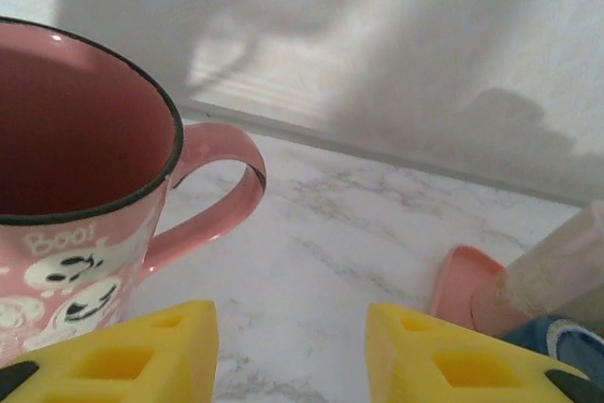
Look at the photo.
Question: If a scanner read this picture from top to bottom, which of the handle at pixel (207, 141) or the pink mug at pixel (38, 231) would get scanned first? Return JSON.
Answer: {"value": "the handle"}

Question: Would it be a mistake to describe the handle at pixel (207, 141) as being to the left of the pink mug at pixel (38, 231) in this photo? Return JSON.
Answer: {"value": "yes"}

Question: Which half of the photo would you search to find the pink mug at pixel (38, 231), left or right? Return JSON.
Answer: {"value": "left"}

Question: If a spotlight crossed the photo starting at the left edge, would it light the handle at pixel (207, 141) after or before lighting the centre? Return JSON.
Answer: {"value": "before"}

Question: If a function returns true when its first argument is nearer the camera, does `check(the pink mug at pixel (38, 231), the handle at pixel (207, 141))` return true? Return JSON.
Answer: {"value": "yes"}

